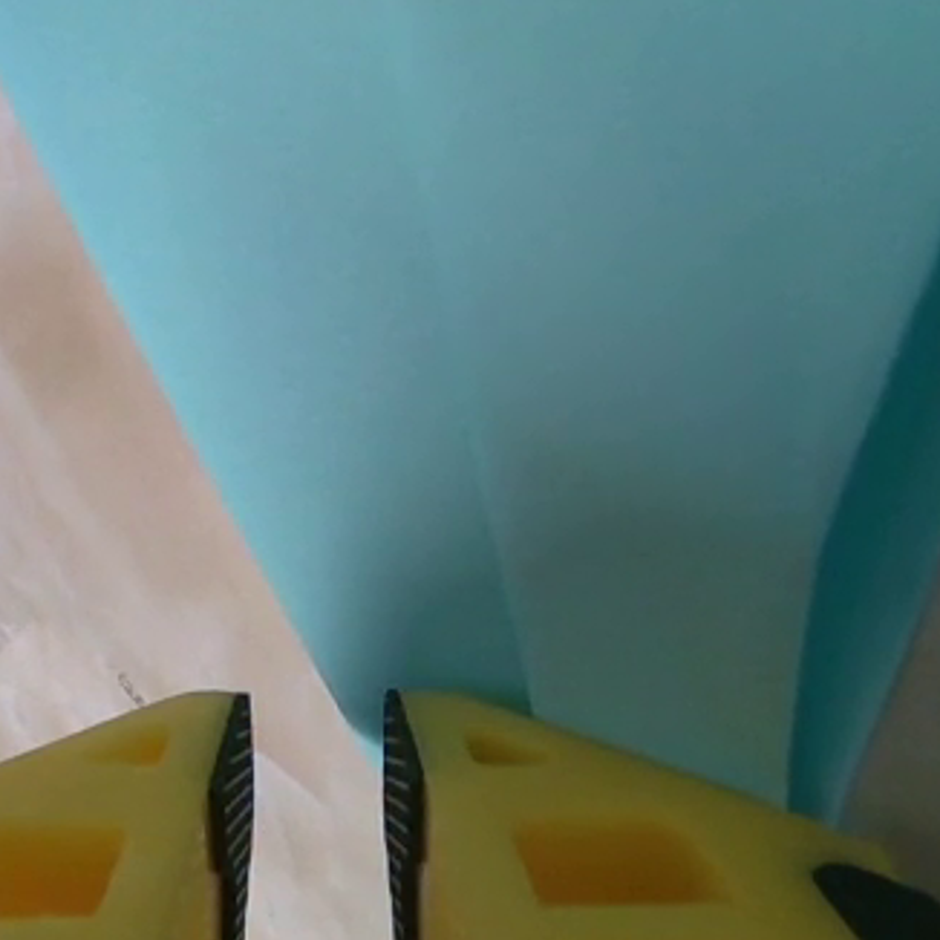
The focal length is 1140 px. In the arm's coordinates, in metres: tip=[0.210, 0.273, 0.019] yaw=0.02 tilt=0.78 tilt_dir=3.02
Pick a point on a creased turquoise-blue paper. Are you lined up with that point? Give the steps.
Creased turquoise-blue paper: pixel (497, 15)
Going straight down, the gripper lands at: (399, 692)
Error right in the picture ≈ 0.007 m
Error up in the picture ≈ 0.059 m
Picture right, in the arm's axes = (cos(yaw), sin(yaw)) = (cos(0.02), sin(0.02)) = (1.000, 0.020)
Picture up, in the arm's axes = (-sin(yaw), cos(yaw)) = (-0.020, 1.000)
Move = error right × picture right + error up × picture up = 0.007 × (1.000, 0.020) + 0.059 × (-0.020, 1.000) = (0.006, 0.059) m
New position = tip + move = (0.210, 0.273) + (0.006, 0.059) = (0.216, 0.332) m
Length of the move = √(0.006² + 0.059²) = 0.059 m
Lined up (within 0.02 m)? 0.059 ≥ 0.02, so no
